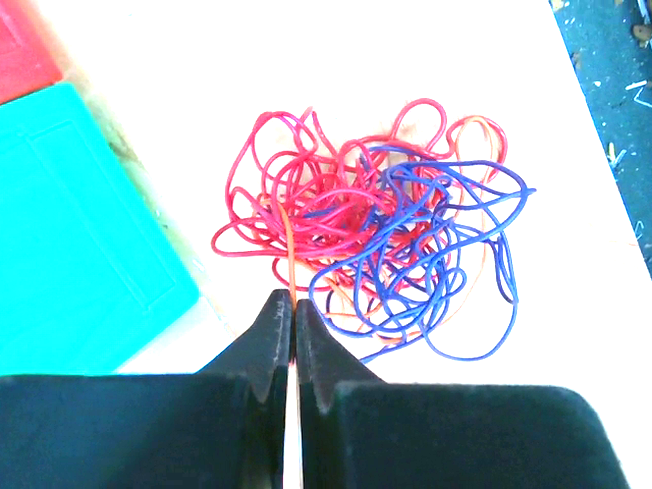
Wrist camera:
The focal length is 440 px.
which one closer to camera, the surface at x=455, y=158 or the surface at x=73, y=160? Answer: The surface at x=73, y=160 is in front.
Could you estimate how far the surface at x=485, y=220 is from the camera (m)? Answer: 0.231 m.
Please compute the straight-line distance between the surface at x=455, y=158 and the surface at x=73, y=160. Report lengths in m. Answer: It's about 0.177 m.
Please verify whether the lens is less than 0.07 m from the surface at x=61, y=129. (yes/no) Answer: no
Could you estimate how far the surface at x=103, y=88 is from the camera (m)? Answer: I'd say 0.211 m.
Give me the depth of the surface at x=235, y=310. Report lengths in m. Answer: Looks like 0.268 m.
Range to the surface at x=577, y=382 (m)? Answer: About 0.280 m.
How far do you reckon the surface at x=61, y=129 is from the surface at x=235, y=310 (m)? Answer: The distance is about 0.137 m.
